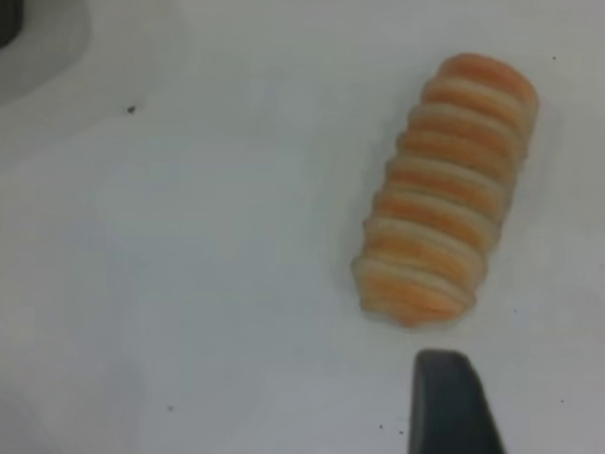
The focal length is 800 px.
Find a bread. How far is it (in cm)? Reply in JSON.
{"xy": [449, 201], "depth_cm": 38.9}
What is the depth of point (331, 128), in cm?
45.8
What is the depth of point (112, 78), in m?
0.488
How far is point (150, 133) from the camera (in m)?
0.472
